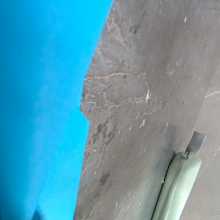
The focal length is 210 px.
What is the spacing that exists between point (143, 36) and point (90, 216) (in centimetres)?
11.3

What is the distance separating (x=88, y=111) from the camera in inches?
4.05

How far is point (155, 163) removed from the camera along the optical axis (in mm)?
318

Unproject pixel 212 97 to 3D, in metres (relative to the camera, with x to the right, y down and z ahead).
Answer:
(0.263, -0.028, 0.721)

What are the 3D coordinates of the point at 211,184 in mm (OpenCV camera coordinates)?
(255, 192, 688)

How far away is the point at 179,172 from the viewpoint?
451 millimetres

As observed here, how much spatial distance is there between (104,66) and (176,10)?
10.3 centimetres

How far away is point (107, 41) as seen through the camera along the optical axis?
10.1cm

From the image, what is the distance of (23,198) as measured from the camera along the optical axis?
6.9 cm

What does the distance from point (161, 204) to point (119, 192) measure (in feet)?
1.04

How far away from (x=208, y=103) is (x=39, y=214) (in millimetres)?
701

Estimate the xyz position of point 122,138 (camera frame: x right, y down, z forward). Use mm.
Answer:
(7, 19, 160)

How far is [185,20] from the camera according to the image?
0.715ft

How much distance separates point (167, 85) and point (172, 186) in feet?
0.92

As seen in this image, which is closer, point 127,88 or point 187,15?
point 127,88

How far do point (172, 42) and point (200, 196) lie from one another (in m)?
0.59

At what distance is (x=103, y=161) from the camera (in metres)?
0.14

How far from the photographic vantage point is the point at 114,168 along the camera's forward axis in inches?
6.49

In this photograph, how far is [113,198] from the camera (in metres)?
0.19
